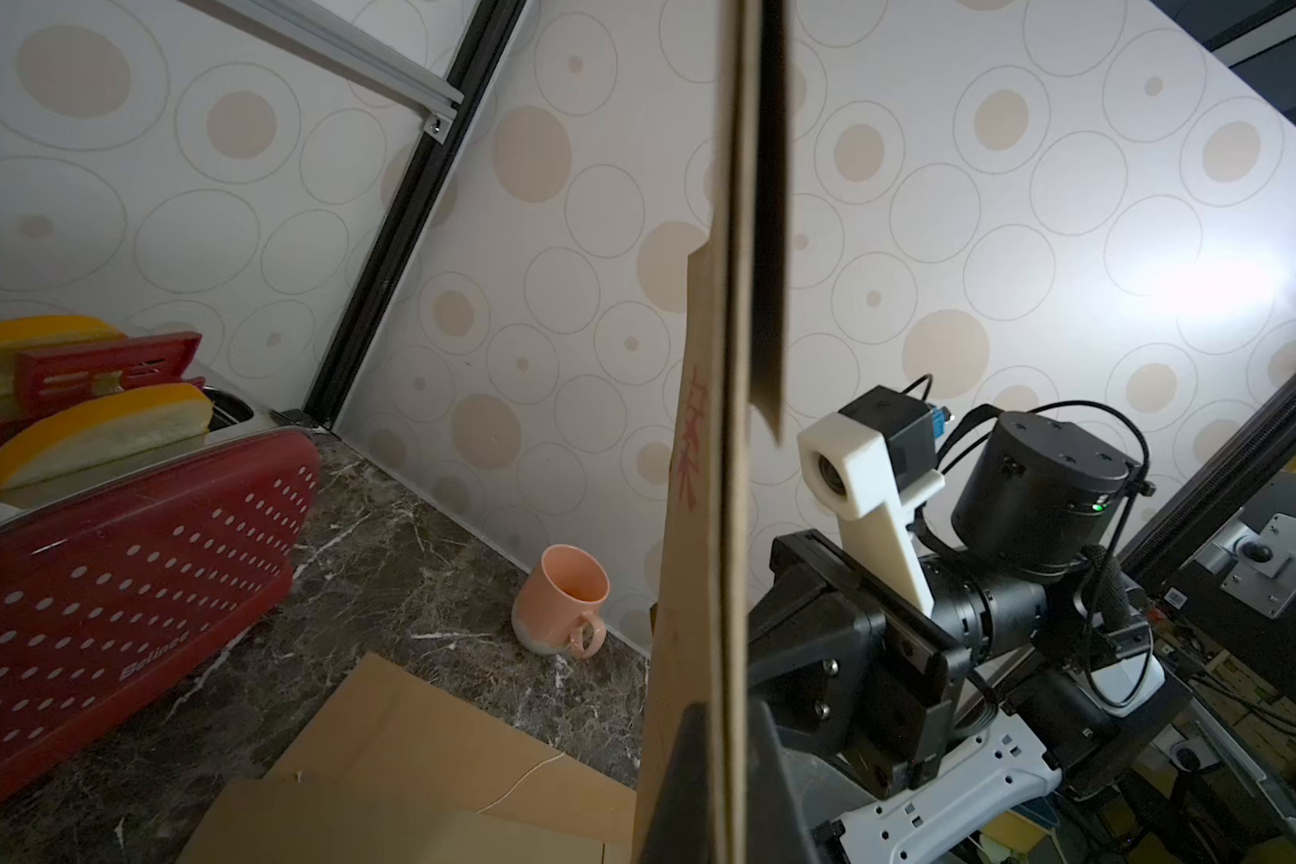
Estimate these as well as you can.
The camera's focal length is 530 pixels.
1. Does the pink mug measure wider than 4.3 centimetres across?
yes
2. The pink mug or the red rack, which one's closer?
the red rack
